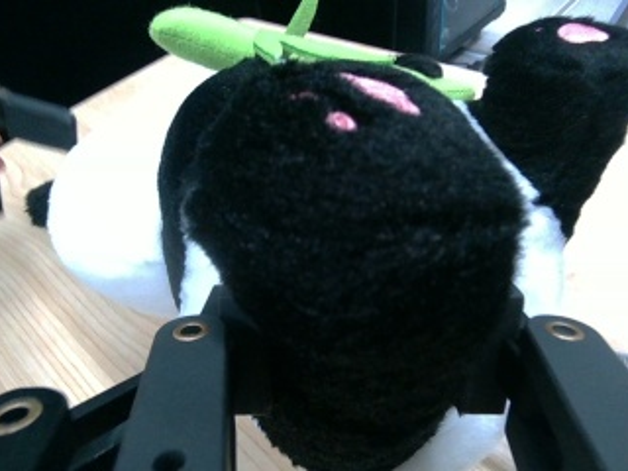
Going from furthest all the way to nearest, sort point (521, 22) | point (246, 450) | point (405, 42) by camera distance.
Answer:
point (521, 22) → point (405, 42) → point (246, 450)

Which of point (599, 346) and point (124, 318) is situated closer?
point (599, 346)

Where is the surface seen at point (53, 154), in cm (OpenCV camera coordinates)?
(-25.5, -8.0, 41.8)

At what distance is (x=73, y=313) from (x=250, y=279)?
0.881 ft

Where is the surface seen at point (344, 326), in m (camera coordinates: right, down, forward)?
(0.004, 0.013, 0.061)

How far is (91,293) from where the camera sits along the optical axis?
292 mm

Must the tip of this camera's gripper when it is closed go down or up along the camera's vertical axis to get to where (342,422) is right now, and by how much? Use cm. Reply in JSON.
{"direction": "down", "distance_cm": 2.6}

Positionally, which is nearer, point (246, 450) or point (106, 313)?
point (246, 450)

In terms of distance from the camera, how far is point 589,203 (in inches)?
11.02

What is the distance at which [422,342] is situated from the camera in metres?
0.063

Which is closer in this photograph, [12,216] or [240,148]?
[240,148]

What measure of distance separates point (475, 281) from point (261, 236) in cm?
3.1

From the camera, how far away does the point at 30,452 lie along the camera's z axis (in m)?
0.048

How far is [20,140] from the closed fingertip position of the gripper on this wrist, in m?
0.241

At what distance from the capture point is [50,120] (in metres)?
0.256

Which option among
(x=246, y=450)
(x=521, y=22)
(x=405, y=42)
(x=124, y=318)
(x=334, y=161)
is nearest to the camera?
(x=334, y=161)

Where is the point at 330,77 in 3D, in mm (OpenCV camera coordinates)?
(2, -23, 61)

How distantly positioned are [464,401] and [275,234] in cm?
4.8

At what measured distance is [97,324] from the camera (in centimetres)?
27.3

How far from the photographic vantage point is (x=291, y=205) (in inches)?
2.32

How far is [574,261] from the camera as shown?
0.252 meters

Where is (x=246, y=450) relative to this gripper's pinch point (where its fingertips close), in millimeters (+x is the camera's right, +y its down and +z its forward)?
(-43, 99, 96)

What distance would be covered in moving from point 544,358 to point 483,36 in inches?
78.26

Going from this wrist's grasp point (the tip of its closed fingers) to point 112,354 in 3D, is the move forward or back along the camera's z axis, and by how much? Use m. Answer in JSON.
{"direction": "forward", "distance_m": 0.144}

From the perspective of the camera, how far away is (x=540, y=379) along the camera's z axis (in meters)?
0.062

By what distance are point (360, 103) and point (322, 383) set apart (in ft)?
0.143

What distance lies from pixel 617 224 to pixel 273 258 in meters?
0.284
